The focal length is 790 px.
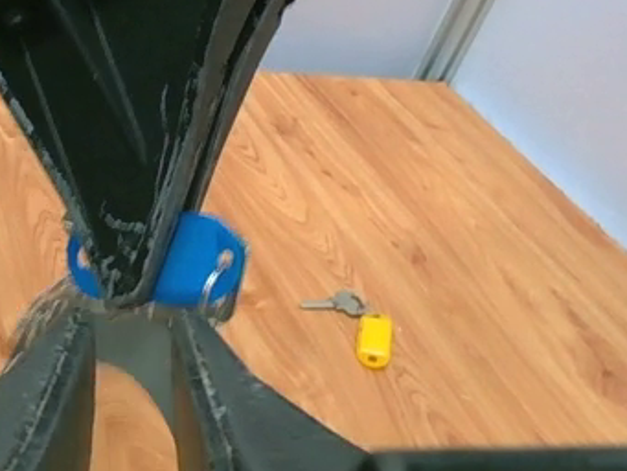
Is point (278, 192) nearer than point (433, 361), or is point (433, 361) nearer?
point (433, 361)

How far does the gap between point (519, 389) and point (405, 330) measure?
8.5cm

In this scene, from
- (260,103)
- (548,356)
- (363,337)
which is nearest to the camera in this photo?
(363,337)

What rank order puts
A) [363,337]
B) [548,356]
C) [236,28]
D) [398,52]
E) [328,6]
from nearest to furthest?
[236,28] → [363,337] → [548,356] → [328,6] → [398,52]

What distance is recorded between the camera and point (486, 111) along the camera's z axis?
0.977m

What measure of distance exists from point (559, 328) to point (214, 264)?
528mm

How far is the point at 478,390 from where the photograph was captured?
22.40 inches

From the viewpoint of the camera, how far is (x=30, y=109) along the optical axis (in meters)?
0.180

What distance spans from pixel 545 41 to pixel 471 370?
0.461 meters

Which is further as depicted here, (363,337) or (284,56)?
(284,56)

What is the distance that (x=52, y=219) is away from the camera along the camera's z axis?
0.535 meters

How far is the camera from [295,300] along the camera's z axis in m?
0.569

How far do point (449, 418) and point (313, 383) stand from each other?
0.301ft

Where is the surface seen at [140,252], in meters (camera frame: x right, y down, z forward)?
(-0.041, 0.004, 0.183)

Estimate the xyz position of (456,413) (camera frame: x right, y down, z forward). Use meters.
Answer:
(0.089, 0.115, 0.542)

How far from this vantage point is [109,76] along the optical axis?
0.176 meters

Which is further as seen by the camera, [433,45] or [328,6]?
[433,45]

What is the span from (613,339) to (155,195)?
57.3 centimetres

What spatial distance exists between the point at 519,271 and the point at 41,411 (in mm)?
650

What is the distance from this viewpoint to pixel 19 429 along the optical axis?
0.084m

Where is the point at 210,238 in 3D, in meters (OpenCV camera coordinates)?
(-0.024, 0.001, 0.185)

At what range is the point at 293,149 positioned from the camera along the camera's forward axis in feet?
2.410

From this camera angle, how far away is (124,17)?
0.174m
